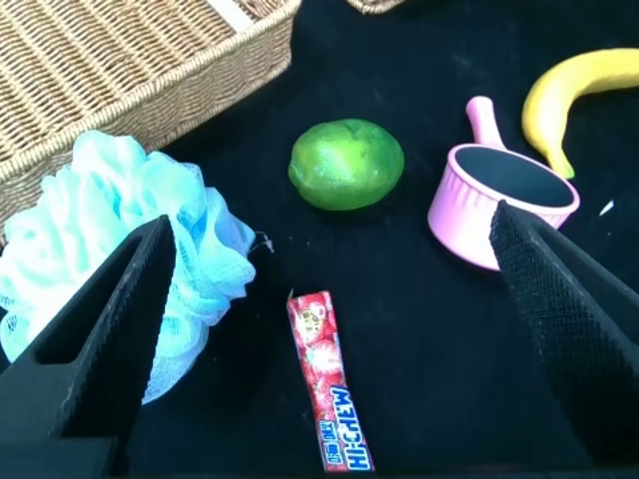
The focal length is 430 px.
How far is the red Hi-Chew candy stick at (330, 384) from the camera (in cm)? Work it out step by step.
Real size ~ 2.3 cm
Edges: (309, 390), (345, 381)
Apparent size = sqrt((345 - 309)**2 + (390 - 381)**2) = 37 px
Depth = focal length * real size / apparent size = 430 * 2.3 / 37 = 26.7 cm
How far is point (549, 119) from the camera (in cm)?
35.3
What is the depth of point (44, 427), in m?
0.06
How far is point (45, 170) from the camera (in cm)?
26.1
